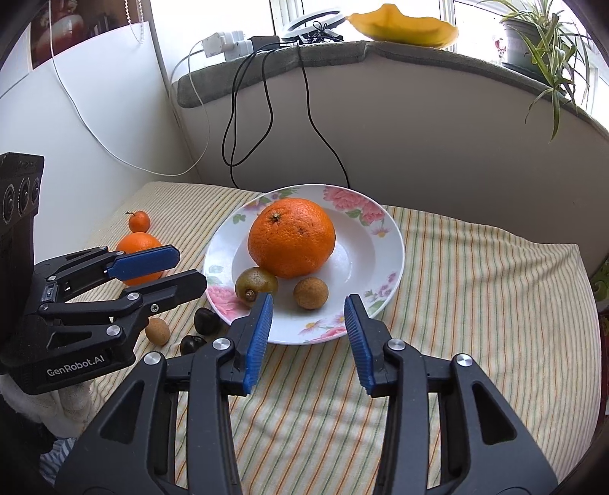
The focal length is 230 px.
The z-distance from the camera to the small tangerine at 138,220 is 29 cm.
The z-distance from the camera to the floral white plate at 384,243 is 20 cm.
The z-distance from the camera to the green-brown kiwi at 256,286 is 17 cm.
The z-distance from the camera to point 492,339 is 14 cm.
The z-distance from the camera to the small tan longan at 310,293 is 17 cm.
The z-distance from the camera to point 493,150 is 27 cm.
